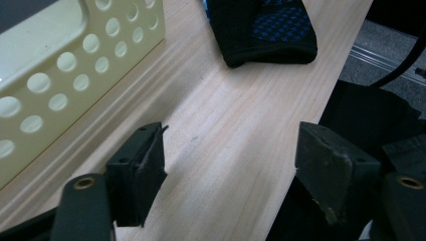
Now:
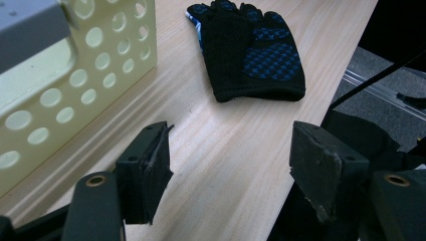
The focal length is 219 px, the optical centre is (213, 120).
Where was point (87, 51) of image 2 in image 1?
[98, 14]
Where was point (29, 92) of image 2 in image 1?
[47, 53]
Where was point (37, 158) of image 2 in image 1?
[59, 125]
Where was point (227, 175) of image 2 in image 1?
[242, 135]
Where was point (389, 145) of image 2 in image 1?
[409, 113]
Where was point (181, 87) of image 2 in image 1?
[191, 57]
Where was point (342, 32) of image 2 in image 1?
out of view
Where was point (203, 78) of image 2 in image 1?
[212, 47]
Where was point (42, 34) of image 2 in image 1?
out of view
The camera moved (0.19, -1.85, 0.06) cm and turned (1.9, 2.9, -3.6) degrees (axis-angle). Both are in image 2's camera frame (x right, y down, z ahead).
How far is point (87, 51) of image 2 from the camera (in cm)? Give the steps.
Same point in image 1: (98, 14)
Lens distortion: small
Without the rotation = (98, 14) rotated by (-1.9, -2.9, 3.6) degrees = (92, 13)
Parallax in y = 13 - 51 = -38 px
Pixels from centre = 13 - 120 = -107 px
Depth = (focal length * move down - pixels from centre * move ahead) / parallax = (219 * (-1.85) - (-107) * 0.06) / (-38) = (-405.15 - (-6.42)) / (-38) = -398.73 / (-38) = 10.5 cm
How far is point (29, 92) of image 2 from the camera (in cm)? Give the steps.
Same point in image 1: (47, 53)
Lens distortion: small
Without the rotation = (47, 53) rotated by (-1.9, -2.9, 3.6) degrees = (35, 47)
Parallax in y = 47 - 92 = -45 px
Pixels from centre = 47 - 120 = -73 px
Depth = (focal length * move down - pixels from centre * move ahead) / parallax = (219 * (-1.85) - (-73) * 0.06) / (-45) = (-405.15 - (-4.38)) / (-45) = -400.77 / (-45) = 8.9 cm
